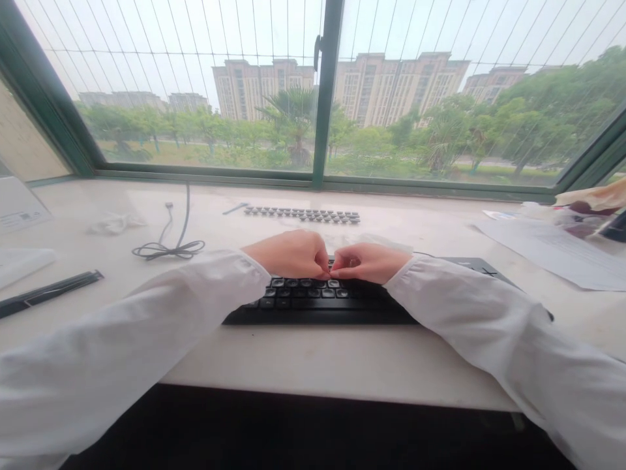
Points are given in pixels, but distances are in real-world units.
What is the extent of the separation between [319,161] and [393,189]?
33.5 cm

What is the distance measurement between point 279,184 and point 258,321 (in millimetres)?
689

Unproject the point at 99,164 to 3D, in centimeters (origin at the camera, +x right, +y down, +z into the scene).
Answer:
(-86.1, -37.5, 81.3)

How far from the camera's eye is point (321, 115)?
0.611m

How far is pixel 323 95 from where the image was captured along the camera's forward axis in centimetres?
58.4

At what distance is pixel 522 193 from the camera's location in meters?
0.758

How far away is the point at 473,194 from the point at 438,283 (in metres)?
0.815

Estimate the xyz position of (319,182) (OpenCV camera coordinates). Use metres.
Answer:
(0.025, -0.261, 0.760)

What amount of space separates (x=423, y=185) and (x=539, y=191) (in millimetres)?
430

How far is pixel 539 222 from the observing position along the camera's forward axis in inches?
22.04

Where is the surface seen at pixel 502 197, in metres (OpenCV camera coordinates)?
(0.730, -0.192, 0.772)

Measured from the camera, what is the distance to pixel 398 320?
0.242 m

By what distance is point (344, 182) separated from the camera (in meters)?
0.785

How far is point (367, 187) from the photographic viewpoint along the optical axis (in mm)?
803

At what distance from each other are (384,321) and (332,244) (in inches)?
8.29

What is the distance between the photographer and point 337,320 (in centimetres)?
24.1

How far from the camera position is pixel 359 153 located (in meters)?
5.758
